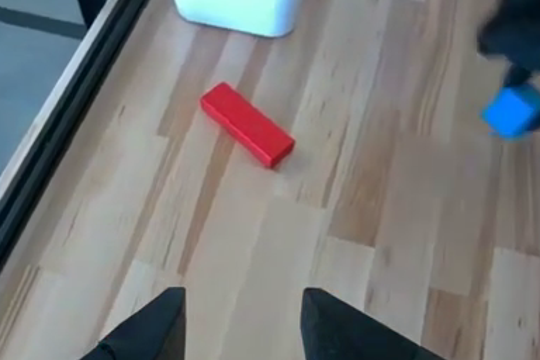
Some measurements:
To set a block down between the small blue cube at (x=518, y=103) and the red block at (x=227, y=107) in the image, which side of the red block at (x=227, y=107) should it go on, right or left?
(1) left
(2) right
Answer: (2) right
A person facing toward the camera: which side of the red block at (x=227, y=107) is the small blue cube at (x=518, y=103) on for them, right or left?
(1) right
(2) left
Answer: (2) left
